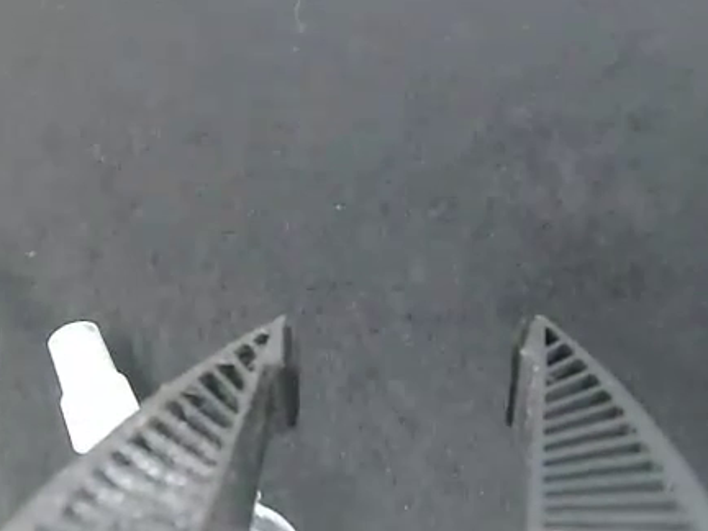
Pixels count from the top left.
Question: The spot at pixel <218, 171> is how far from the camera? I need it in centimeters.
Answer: 27.4 cm

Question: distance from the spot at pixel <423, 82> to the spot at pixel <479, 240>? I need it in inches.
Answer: 2.6 in

